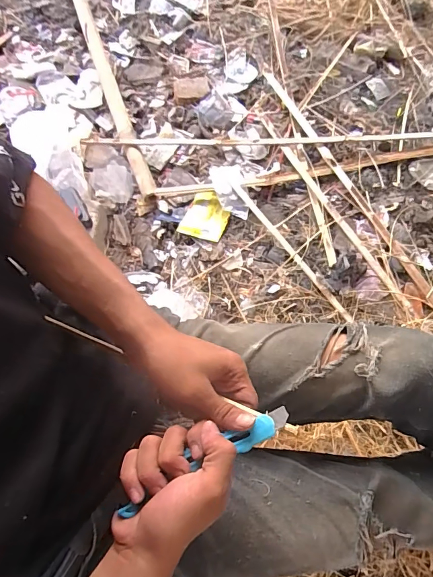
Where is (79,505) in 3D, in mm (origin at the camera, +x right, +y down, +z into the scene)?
(-134, 221, 392)

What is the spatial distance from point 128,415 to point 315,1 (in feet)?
4.297

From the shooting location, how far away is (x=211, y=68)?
3.936ft

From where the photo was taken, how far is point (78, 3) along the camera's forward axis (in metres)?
1.284

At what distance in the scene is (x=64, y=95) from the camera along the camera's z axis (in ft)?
3.874

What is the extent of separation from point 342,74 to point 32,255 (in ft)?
3.489

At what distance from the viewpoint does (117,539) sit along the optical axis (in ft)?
0.982

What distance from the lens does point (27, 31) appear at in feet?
4.248

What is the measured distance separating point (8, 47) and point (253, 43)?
66.6cm

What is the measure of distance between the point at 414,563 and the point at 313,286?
0.572 metres

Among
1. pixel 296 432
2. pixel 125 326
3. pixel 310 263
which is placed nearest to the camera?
pixel 125 326

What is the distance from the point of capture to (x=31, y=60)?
1252 millimetres

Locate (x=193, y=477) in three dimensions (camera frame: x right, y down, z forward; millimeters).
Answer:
(-17, 151, 298)

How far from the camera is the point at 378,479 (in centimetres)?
45.4

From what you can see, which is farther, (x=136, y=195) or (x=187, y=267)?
(x=136, y=195)

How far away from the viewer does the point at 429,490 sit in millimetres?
473

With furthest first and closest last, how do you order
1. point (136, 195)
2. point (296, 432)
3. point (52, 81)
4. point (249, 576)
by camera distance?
point (52, 81), point (136, 195), point (296, 432), point (249, 576)

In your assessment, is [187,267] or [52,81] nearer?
[187,267]

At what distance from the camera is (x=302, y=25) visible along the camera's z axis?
1.211 meters

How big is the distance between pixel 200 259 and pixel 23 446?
0.663 metres

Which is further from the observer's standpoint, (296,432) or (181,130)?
(181,130)

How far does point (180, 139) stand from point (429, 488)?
963mm

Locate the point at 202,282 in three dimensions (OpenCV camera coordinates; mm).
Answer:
(-24, -5, 927)
